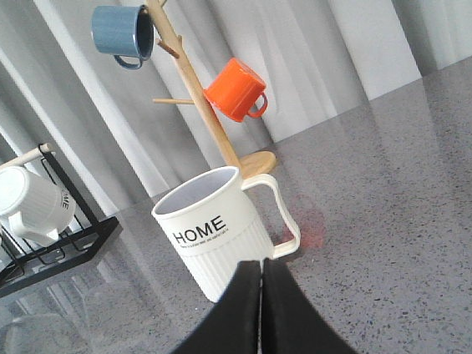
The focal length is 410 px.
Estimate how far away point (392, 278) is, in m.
0.293
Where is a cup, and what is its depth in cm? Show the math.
Pixel: (237, 87)
Endpoints: (224, 113), (257, 74)
Apparent size = sqrt((257 - 224)**2 + (113 - 74)**2) = 51 px
Actual size ~ 7.5 cm
Depth = focal length * actual size / apparent size = 410 * 7.5 / 51 = 60.3 cm
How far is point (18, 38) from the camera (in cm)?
70.9
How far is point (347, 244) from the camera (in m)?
0.355
